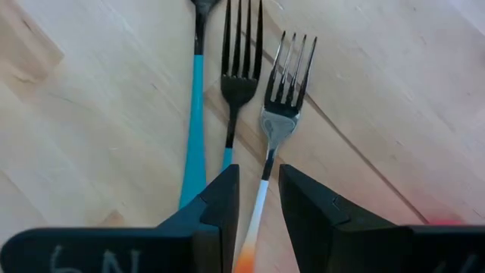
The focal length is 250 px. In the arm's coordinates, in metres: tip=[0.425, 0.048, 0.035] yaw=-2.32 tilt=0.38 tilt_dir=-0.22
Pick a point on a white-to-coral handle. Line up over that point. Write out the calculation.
White-to-coral handle: at (258, 206)
Spot straight below the gripper: (272, 165)
Error right in the image: about -0.009 m
Error up in the image: about -0.026 m
Image right, in the arm's axes = (cos(yaw), sin(yaw)) = (cos(-2.32), sin(-2.32)) = (-0.681, -0.732)
Image up, in the arm's axes = (-sin(yaw), cos(yaw)) = (0.732, -0.681)
Move = error right * image right + error up * image up = -0.009 * (-0.681, -0.732) + (-0.026) * (0.732, -0.681) = (-0.013, 0.024) m
Goal = tip + move = (0.425, 0.048) + (-0.013, 0.024) = (0.412, 0.072) m
Length of the move = sqrt((-0.013)^2 + 0.024^2) = 0.027 m
Lined up before the move (within 0.02 m)? 0.027 >= 0.02, so no
